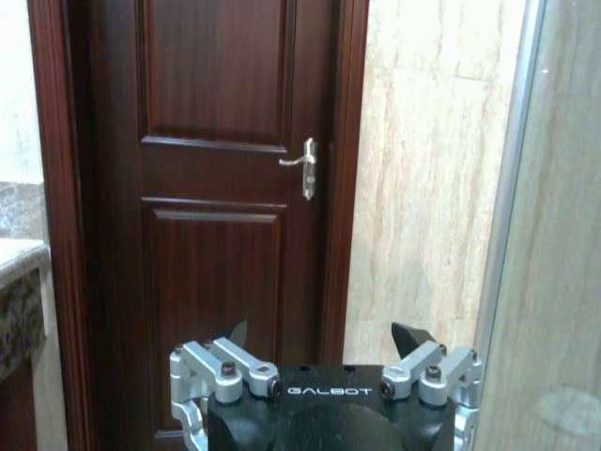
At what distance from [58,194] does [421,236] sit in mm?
1085

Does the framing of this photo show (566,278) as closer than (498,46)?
Yes

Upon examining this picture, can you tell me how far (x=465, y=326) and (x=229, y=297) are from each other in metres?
0.852

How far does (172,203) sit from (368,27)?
72.7cm

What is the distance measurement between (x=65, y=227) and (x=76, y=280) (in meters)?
0.118

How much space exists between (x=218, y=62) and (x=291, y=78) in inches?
8.96

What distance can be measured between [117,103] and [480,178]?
116.8 centimetres

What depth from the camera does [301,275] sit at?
1.092m

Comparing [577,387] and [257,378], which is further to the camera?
[577,387]

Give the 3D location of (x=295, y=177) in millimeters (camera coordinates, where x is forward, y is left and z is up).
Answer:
(1029, 33, 131)

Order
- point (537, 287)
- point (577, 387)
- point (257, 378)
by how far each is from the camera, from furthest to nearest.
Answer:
point (537, 287) > point (577, 387) > point (257, 378)

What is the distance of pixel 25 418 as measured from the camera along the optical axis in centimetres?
88.1

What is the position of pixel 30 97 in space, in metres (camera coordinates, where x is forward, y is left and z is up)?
(0.814, 0.734, 0.264)

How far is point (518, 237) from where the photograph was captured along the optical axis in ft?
3.314

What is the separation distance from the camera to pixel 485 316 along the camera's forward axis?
1089 millimetres

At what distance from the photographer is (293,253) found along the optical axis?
1.073 meters

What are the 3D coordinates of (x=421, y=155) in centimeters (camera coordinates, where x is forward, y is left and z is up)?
(98.6, -37.3, 17.8)

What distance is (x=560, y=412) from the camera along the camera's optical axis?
850 mm

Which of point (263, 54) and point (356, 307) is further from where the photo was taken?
point (356, 307)

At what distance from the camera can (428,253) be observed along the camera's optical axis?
1.045 metres

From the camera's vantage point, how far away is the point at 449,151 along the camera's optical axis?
998mm

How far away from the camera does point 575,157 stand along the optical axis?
84.5 cm

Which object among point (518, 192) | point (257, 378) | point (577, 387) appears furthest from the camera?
point (518, 192)
